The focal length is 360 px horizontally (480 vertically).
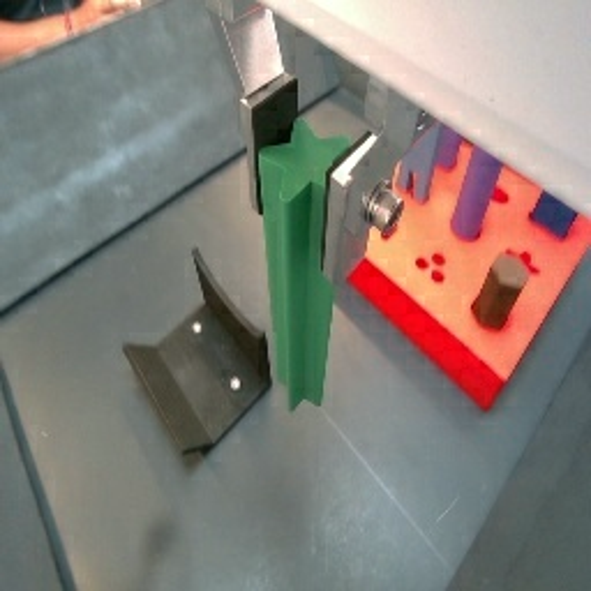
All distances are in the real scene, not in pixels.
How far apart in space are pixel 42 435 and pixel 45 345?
93mm

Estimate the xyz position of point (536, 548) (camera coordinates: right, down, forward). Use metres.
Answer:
(0.188, 0.144, 0.270)

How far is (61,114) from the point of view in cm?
49.3

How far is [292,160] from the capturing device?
0.440ft

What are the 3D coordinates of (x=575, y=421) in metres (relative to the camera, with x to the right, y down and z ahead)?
(0.264, 0.087, 0.328)

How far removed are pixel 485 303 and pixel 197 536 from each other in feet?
1.034

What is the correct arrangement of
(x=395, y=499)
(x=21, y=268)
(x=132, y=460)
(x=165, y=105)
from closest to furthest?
(x=395, y=499)
(x=132, y=460)
(x=21, y=268)
(x=165, y=105)

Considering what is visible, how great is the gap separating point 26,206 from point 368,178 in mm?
526

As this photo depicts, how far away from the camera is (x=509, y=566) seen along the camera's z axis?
27.3cm

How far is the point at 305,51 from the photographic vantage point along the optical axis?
66.2cm

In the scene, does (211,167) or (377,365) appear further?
(211,167)

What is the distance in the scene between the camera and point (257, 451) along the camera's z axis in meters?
0.359

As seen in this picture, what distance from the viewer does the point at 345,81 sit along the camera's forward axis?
2.239 feet

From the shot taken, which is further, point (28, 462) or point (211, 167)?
point (211, 167)

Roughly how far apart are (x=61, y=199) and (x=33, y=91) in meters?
0.113

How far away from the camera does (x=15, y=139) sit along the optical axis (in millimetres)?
471

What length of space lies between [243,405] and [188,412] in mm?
57

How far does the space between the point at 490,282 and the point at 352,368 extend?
152 millimetres

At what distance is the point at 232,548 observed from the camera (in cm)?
31.7

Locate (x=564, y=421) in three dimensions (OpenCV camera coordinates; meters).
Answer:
(0.259, 0.089, 0.336)

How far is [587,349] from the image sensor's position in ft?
1.263

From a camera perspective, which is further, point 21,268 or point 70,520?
point 21,268

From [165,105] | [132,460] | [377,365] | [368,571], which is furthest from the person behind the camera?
[165,105]
